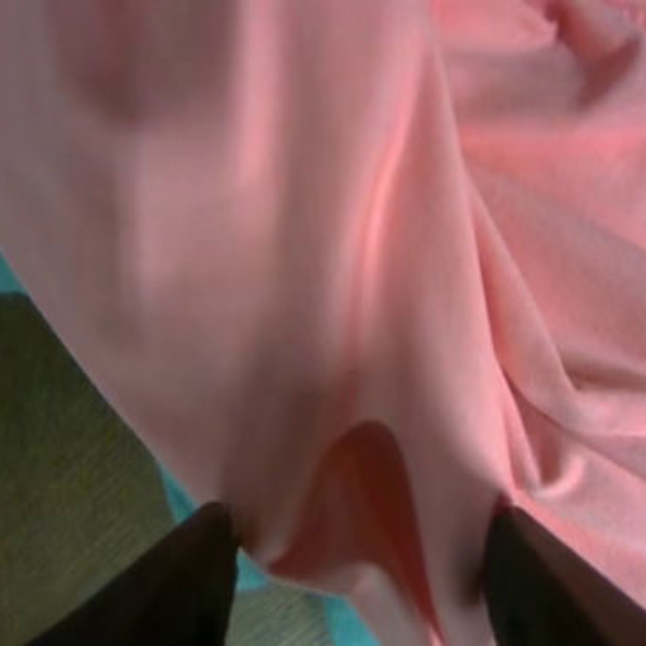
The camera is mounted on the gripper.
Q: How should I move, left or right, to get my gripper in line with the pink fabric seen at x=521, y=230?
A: right
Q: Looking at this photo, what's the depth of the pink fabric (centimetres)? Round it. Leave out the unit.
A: 10
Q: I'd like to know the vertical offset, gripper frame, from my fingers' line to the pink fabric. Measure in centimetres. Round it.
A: up 5
